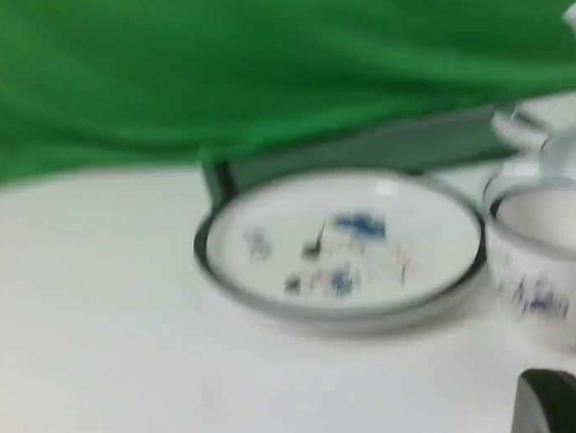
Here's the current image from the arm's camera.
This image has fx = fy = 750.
> What distance is the point at <287, 86> from the camera at?
A) 64.8 cm
B) 121.4 cm
C) 34.6 cm
D) 18.5 cm
A)
> Find the distance between the point at <14, 425> and the camera.
A) 331.1 cm
B) 35.8 cm
C) 75.2 cm
D) 157.8 cm
B)
> Depth of the point at <80, 311> from the viewer?
A) 43.7 cm
B) 91.2 cm
C) 20.9 cm
D) 10.0 cm
A)
> Do you think the point at <278, 112> or the point at <185, 392> is closer to the camera?
A) the point at <185, 392>
B) the point at <278, 112>
A)
> What depth would a depth sensor at the camera report for the point at <409, 369>?
A) 17.7 cm
B) 8.1 cm
C) 38.5 cm
D) 83.8 cm
C)
> Find the distance between the point at <78, 206> and the camera.
A) 37.6 cm
B) 54.3 cm
C) 26.0 cm
B)
